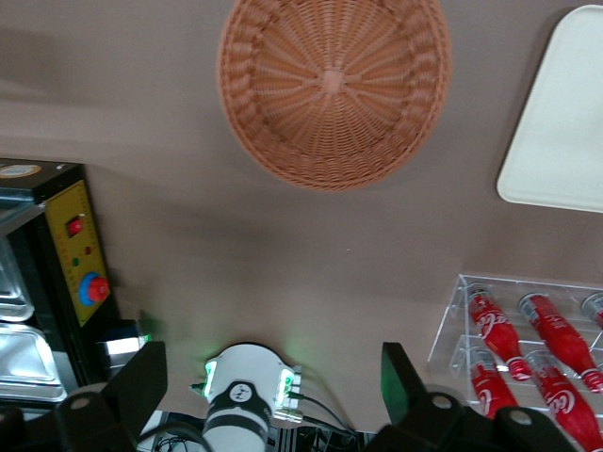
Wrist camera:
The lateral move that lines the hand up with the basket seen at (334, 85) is 5.6 centimetres right.
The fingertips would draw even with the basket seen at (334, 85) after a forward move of 38.2 centimetres.
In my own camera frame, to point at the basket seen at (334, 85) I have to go up.
